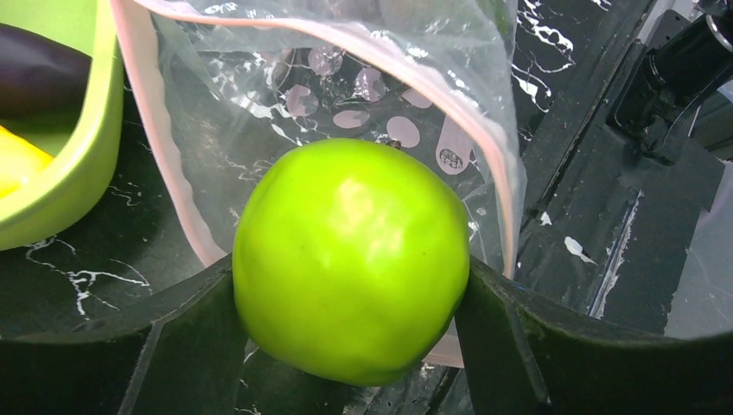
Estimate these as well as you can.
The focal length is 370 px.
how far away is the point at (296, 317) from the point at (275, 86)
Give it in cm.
21.7 cm

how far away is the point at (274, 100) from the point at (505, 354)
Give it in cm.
23.3 cm

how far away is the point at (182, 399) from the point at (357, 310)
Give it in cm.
4.4 cm

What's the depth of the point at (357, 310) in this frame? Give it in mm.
94 mm

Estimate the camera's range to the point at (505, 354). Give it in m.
0.090 m

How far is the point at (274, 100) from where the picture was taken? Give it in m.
0.269 m

